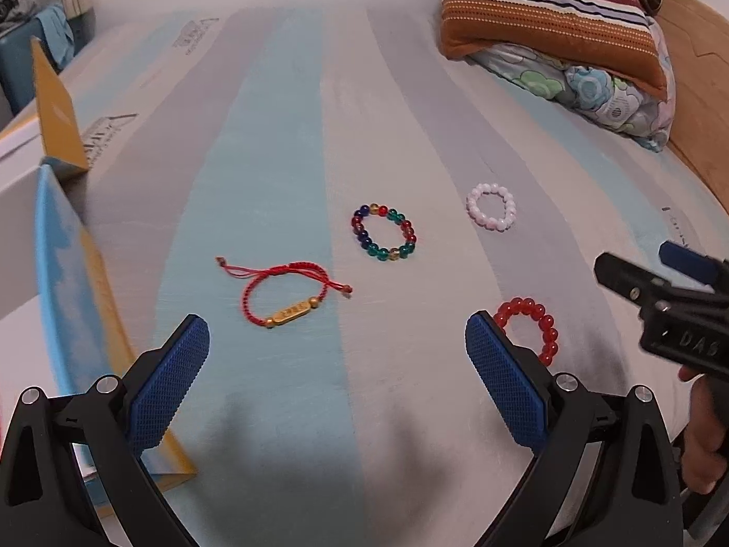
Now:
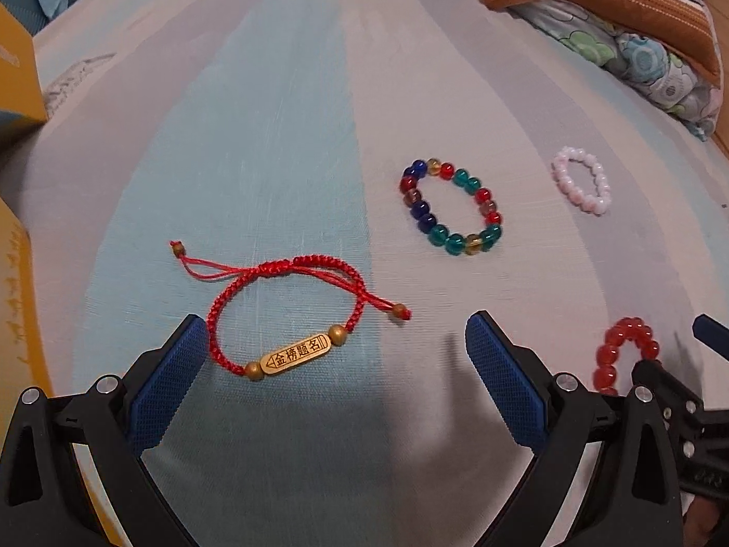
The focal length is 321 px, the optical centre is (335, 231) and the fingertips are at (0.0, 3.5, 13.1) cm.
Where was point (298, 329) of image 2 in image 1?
[292, 300]
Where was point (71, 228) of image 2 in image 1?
[141, 250]
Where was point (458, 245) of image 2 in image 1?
[385, 255]
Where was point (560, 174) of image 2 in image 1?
[470, 205]
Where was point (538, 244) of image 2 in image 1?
[444, 253]
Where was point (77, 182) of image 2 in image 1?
[137, 219]
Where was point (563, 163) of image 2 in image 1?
[474, 196]
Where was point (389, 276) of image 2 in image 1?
[342, 272]
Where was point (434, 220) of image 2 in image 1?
[370, 241]
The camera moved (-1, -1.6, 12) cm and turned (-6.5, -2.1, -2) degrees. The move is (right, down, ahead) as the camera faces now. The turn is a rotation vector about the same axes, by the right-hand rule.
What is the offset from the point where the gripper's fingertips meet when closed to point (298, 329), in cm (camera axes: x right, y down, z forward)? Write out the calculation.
Match in image 1: (292, 300)
Lens distortion: small
Corrected for the turn = (292, 300) rotated by (6.5, 2.1, 2) degrees = (303, 261)
Parallax in y = 261 - 329 = -68 px
Pixels from centre = 261 - 231 = 30 px
Depth = (focal length * move down - pixels from centre * move ahead) / parallax = (321 * (-1.6) - 30 * 12) / (-68) = (-513.6 - 360) / (-68) = -873.6 / (-68) = 12.8 cm
Right of the camera: about -1.6 cm
Down from the camera: about 4.1 cm
From the fingertips = (right, down, depth) - fingertips = (-1.6, 4.1, 12.8) - (0.0, 3.5, 13.1) = (-1.6, 0.6, -0.3) cm
Is that point where the fingertips would close? yes
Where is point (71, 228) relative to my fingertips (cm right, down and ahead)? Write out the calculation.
Match in image 1: (141, 250)
Lens distortion: too large to triangulate
Estimated depth: about 15.2 cm
Right of the camera: about -16.7 cm
Down from the camera: about -0.1 cm
From the fingertips = (right, down, depth) - fingertips = (-16.7, -0.1, 15.2) - (0.0, 3.5, 13.1) = (-16.7, -3.6, 2.1) cm
Is that point where the fingertips would close? no
